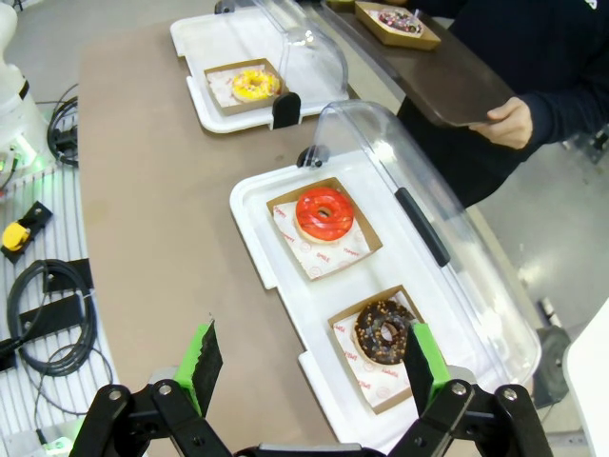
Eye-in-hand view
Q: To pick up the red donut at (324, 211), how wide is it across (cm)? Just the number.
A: 8.7
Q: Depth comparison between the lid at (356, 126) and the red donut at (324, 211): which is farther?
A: red donut
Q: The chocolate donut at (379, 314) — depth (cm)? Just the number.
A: 45.6
